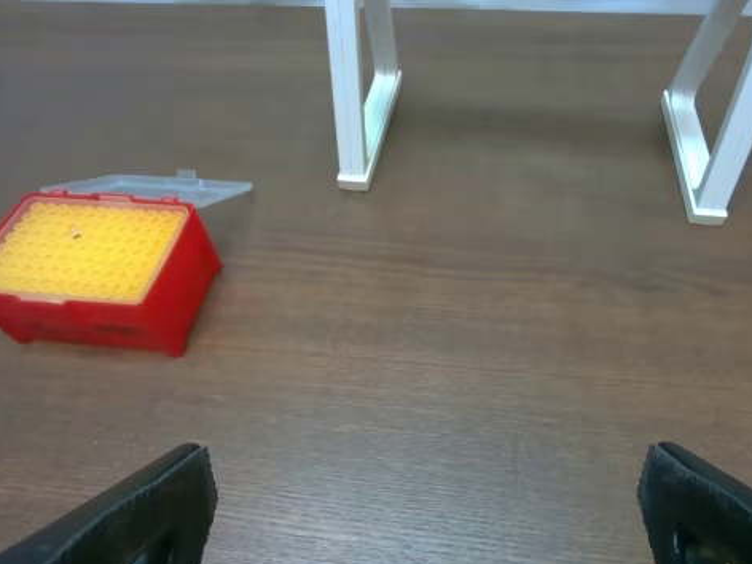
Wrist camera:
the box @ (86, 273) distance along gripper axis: 20.5 centimeters
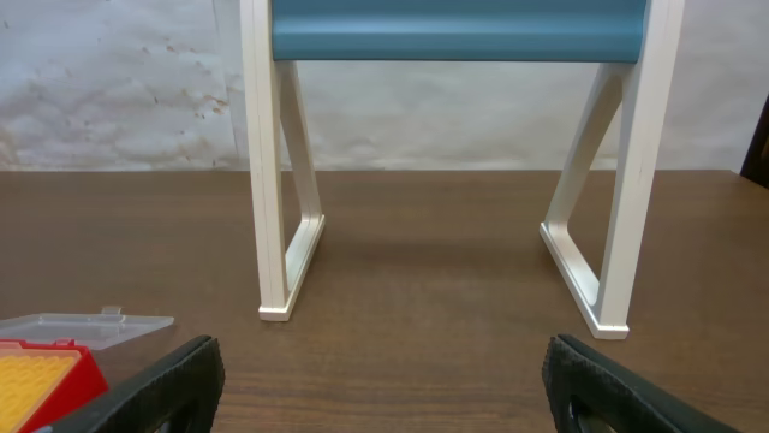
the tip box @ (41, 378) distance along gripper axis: 8.0 centimeters
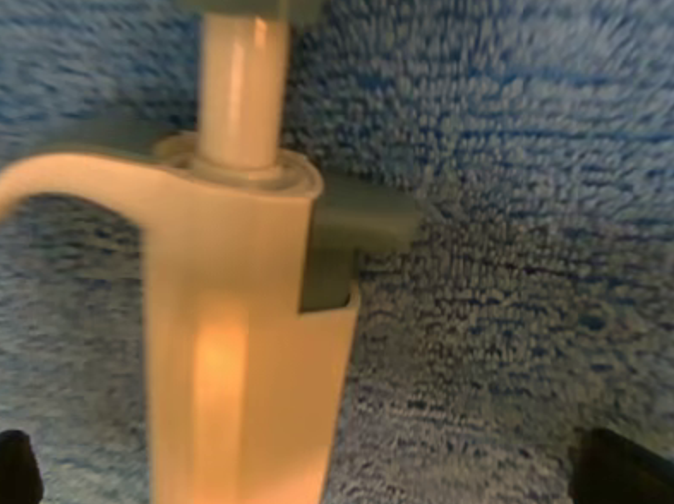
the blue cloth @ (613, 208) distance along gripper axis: 0.9 centimeters
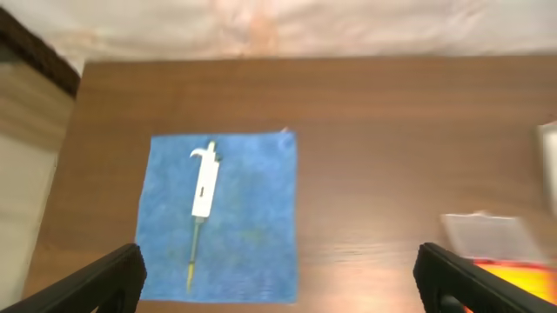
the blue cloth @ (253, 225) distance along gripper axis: 33.0 centimeters
